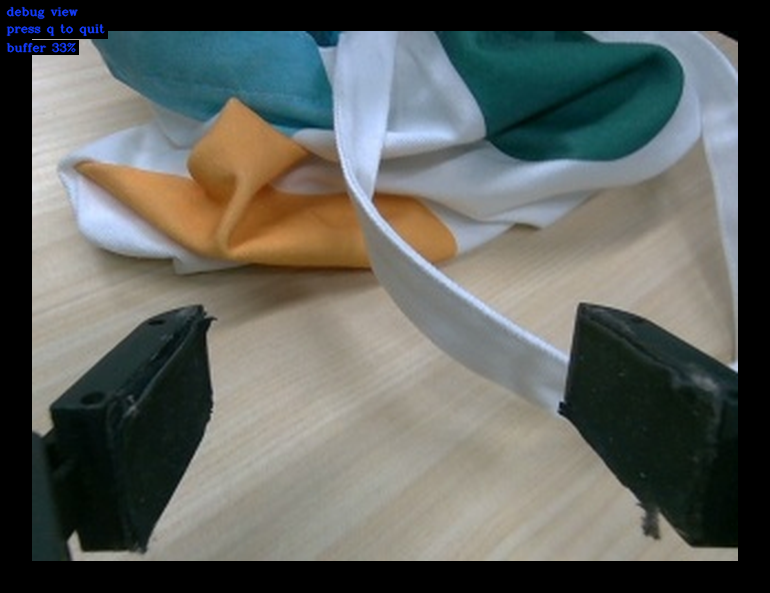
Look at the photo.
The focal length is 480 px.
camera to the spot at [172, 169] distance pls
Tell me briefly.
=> The spot at [172, 169] sits about 19.2 cm away.
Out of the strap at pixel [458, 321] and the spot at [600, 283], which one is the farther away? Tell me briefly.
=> The spot at [600, 283], it's more distant.
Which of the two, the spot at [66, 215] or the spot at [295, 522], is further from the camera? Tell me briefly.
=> The spot at [66, 215] is the farther one.
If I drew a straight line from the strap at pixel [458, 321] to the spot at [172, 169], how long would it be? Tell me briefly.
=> Estimated: 13.4 cm.
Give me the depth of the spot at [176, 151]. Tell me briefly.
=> It's 19.5 cm away.
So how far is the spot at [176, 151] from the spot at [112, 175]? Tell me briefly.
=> About 3.8 cm.
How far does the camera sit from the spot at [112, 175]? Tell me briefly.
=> It's about 16.2 cm away.
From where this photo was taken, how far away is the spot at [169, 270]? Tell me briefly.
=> Close to 17.5 cm.
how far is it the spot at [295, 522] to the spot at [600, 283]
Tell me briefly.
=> About 16.9 cm, straight-line.
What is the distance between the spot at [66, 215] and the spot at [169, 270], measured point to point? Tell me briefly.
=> Close to 5.0 cm.
